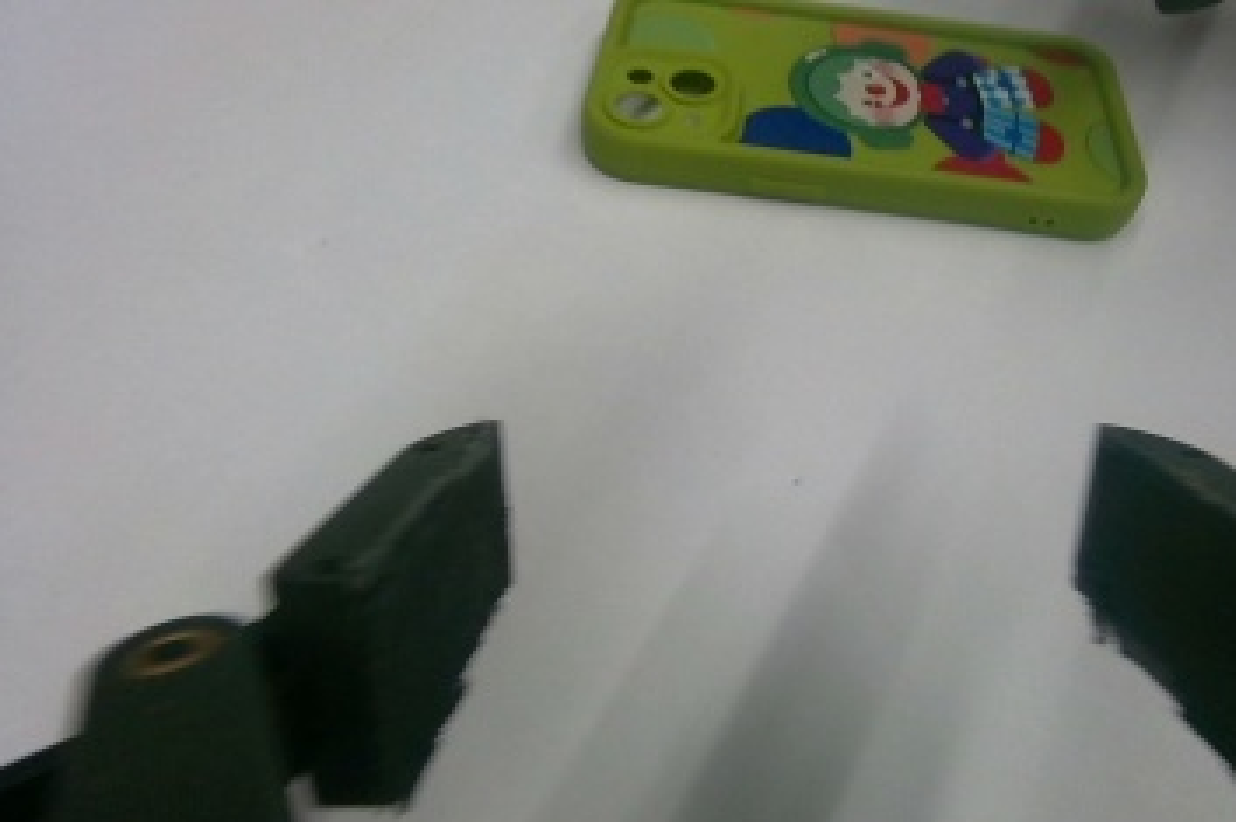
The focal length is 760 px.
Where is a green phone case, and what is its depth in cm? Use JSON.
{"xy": [814, 103], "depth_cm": 20.8}
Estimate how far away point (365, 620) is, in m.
0.061
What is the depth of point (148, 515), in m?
0.144
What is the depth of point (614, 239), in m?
0.189
